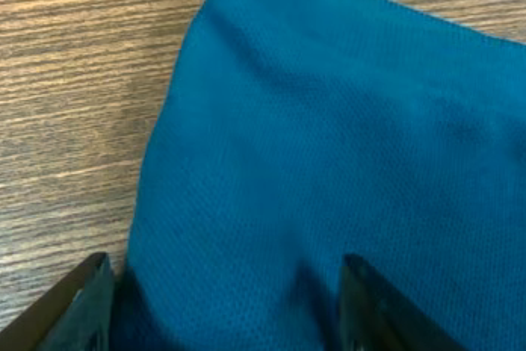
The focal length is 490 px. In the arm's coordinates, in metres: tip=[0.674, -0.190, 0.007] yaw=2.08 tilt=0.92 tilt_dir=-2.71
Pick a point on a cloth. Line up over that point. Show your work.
Cloth: at (375, 133)
Going straight down, the gripper lands at: (222, 282)
Gap right in the image ~ 0.038 m
Gap up in the image ~ 0.035 m
Image right, in the arm's axes = (cos(yaw), sin(yaw)) = (cos(2.08), sin(2.08)) = (-0.487, 0.873)
Image up, in the arm's axes = (-sin(yaw), cos(yaw)) = (-0.873, -0.487)
Move = gap right * image right + gap up * image up = 0.038 * (-0.487, 0.873) + 0.035 * (-0.873, -0.487) = (-0.049, 0.016) m
New position = tip + move = (0.674, -0.190) + (-0.049, 0.016) = (0.625, -0.174) m
Length of the move = sqrt((-0.049)**2 + 0.016**2) = 0.052 m
Lined up before the move (within 0.02 m)? 0.052 >= 0.02, so no
